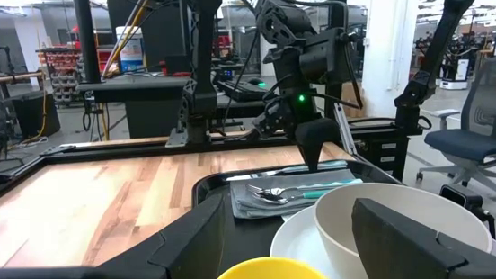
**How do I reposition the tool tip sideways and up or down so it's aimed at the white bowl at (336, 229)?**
85 mm right / 159 mm down.

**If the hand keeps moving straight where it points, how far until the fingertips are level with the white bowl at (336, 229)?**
Approx. 224 mm.

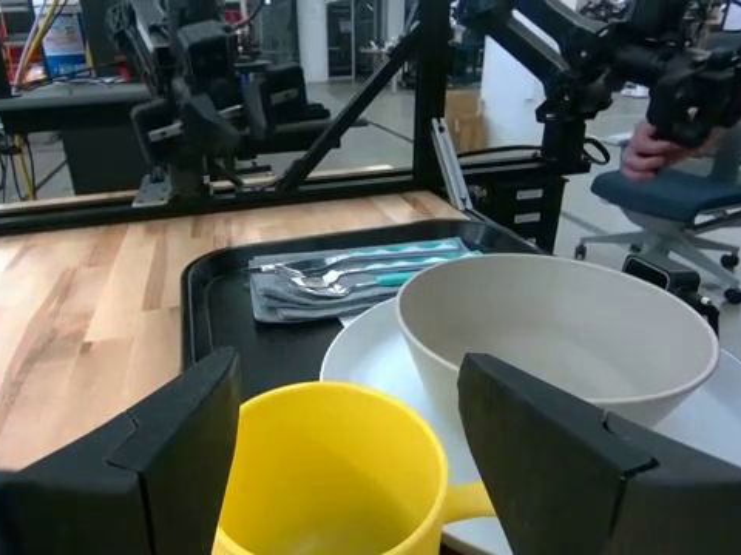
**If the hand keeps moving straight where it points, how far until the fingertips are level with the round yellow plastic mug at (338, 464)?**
Approx. 98 mm.

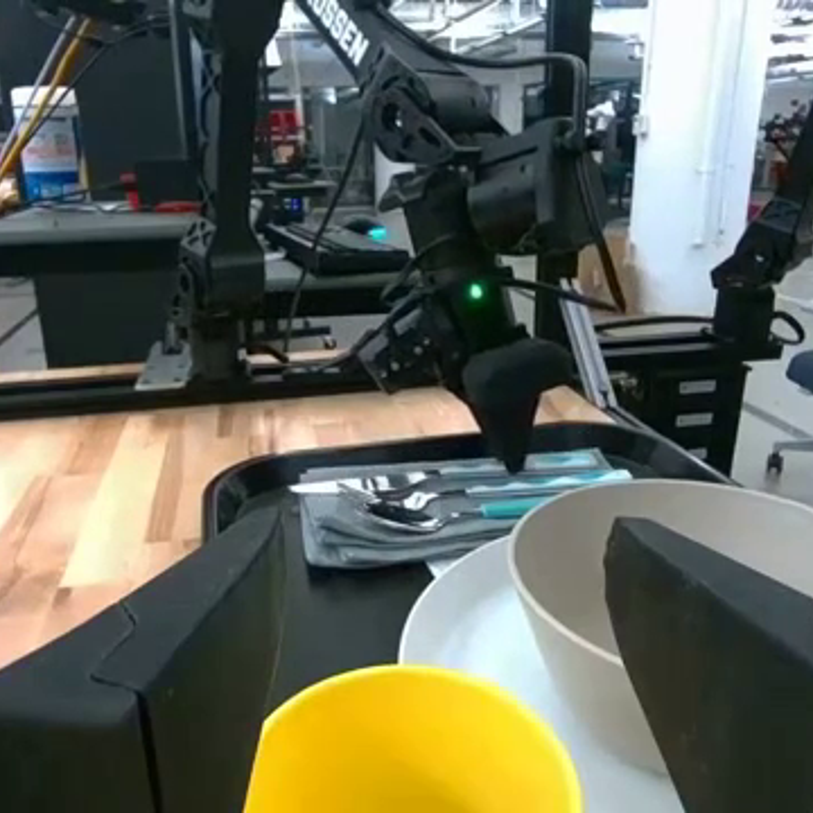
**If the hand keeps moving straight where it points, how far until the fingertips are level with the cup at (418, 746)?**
Approx. 93 mm.

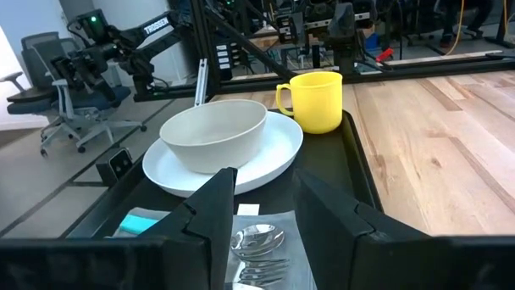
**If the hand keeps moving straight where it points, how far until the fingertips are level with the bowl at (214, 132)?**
Approx. 379 mm.

